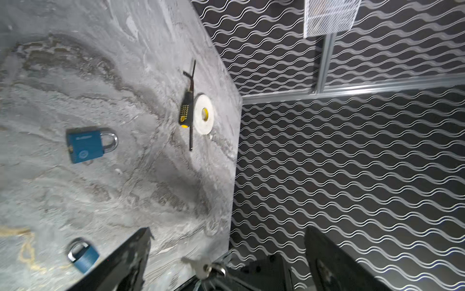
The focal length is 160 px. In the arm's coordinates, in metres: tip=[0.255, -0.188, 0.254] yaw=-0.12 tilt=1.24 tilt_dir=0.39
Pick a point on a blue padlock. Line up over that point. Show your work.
Blue padlock: at (86, 149)
Spot straight below the gripper: (23, 187)
Gap right in the picture ≈ 0.050 m
Gap up in the picture ≈ 0.037 m
Picture right, in the arm's axes = (cos(yaw), sin(yaw)) = (cos(-0.12), sin(-0.12)) = (0.993, -0.120)
Picture up, in the arm's axes = (-sin(yaw), cos(yaw)) = (0.120, 0.993)
Move = gap right × picture right + gap up × picture up = 0.050 × (0.993, -0.120) + 0.037 × (0.120, 0.993) = (0.054, 0.031) m
New position = tip + move = (0.255, -0.188) + (0.054, 0.031) = (0.309, -0.157) m
Distance to move = √(0.054² + 0.031²) = 0.062 m
Lined up already (within 0.02 m)? 0.062 ≥ 0.02, so no
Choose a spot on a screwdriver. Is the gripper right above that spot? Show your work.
Screwdriver: at (186, 113)
Spot straight below the gripper: (23, 187)
Gap right in the picture ≈ 0.261 m
Gap up in the picture ≈ 0.112 m
Picture right, in the arm's axes = (cos(yaw), sin(yaw)) = (cos(-0.12), sin(-0.12)) = (0.993, -0.120)
Picture up, in the arm's axes = (-sin(yaw), cos(yaw)) = (0.120, 0.993)
Move = gap right × picture right + gap up × picture up = 0.261 × (0.993, -0.120) + 0.112 × (0.120, 0.993) = (0.273, 0.080) m
New position = tip + move = (0.255, -0.188) + (0.273, 0.080) = (0.528, -0.108) m
Distance to move = √(0.273² + 0.080²) = 0.284 m
Lined up (within 0.02 m)? 0.284 ≥ 0.02, so no
